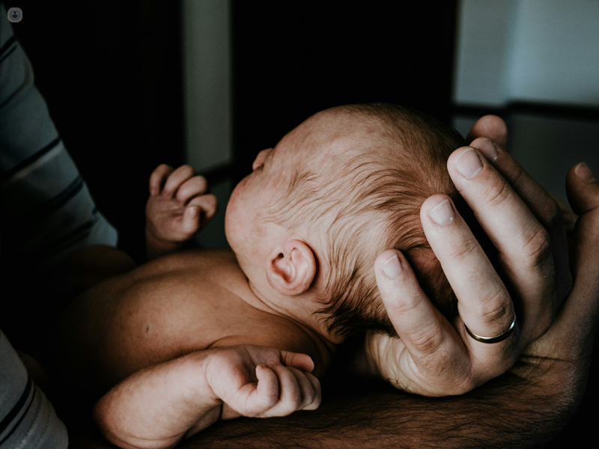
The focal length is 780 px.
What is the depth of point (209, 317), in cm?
40.5
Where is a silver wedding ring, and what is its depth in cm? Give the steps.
Pixel: (493, 338)
Edges: (470, 336), (515, 328)
Size in the image = √((515 − 470)² + (336 − 328)²) = 46 px
True size ≈ 2.0 cm
Depth = focal length × true size / size in the image = 780 × 2.0 / 46 = 33.9 cm
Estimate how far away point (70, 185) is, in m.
0.456
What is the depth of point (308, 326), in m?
0.425
